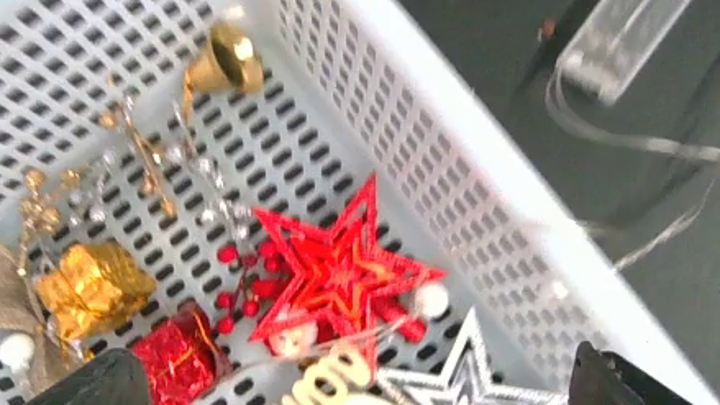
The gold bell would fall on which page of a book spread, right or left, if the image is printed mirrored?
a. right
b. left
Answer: a
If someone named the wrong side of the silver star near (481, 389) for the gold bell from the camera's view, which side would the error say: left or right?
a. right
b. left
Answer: a
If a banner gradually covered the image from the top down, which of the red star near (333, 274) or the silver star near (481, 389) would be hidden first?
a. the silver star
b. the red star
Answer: b
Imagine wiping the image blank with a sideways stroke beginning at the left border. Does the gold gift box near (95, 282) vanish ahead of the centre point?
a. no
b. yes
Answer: b
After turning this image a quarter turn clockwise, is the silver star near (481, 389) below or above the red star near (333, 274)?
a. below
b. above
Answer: a
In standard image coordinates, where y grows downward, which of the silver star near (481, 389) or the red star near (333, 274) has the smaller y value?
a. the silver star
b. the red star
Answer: b
